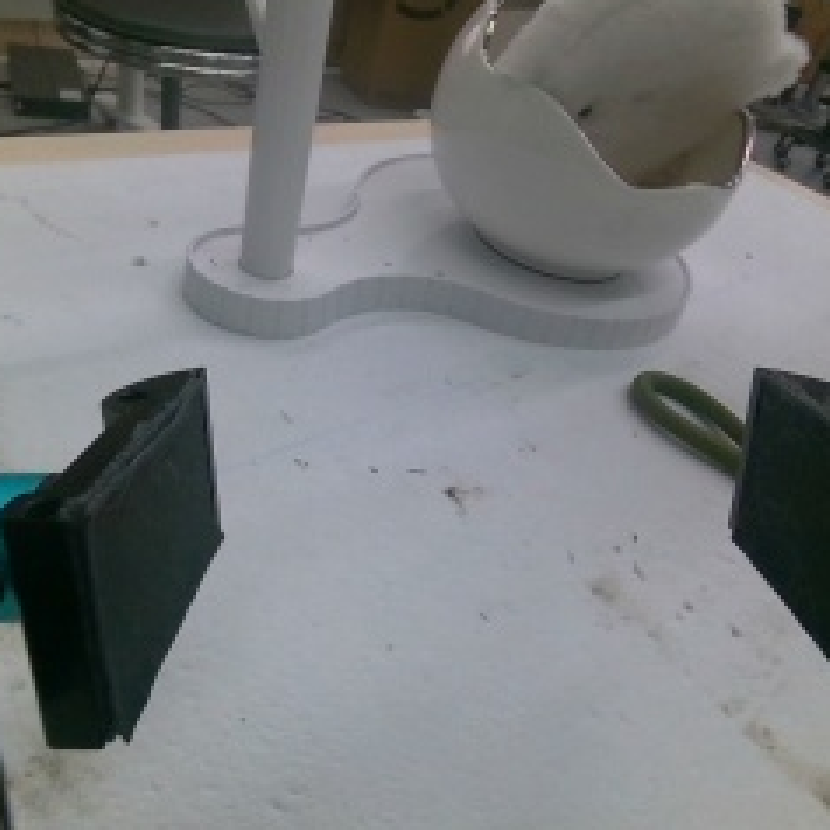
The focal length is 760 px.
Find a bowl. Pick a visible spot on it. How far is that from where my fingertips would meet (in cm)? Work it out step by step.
Where the fingertips would meet: at (475, 460), depth ≈ 11.4 cm
Bowl: at (586, 225), depth ≈ 29.7 cm
Forward = object depth − fingertip depth = 29.7 − 11.4 = 18.3 cm
Right of the fingertips ≈ 5.9 cm
Down from the fingertips ≈ -7.9 cm
Total distance = √(forward² + right² + down²) = √(18.3² + 5.9² + (-7.9)²) = 20.8 cm
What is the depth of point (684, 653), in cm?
20.4
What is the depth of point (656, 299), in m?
0.348
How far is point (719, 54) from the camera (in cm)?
28.4
